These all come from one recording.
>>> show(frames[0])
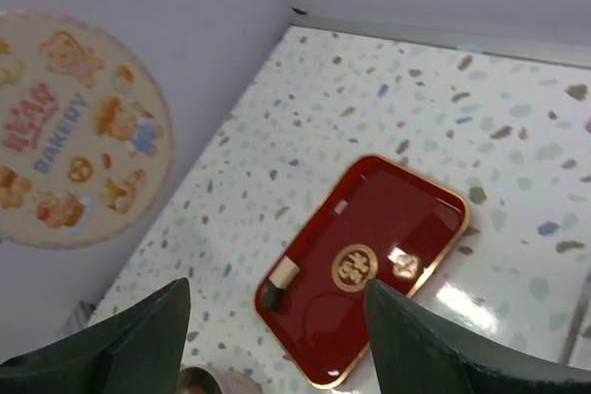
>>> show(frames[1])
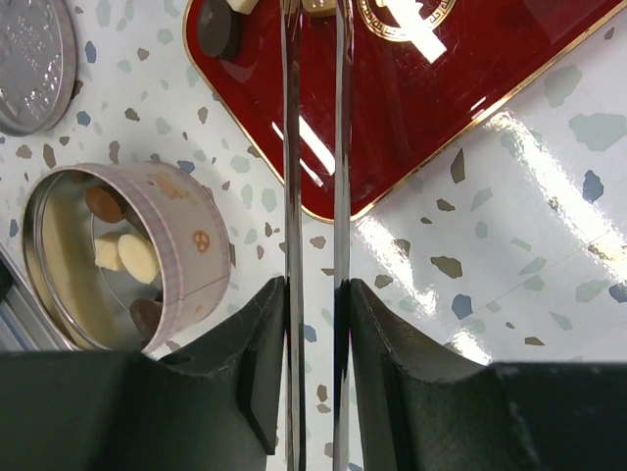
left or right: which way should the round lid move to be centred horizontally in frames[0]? Right
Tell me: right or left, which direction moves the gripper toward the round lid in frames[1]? Left
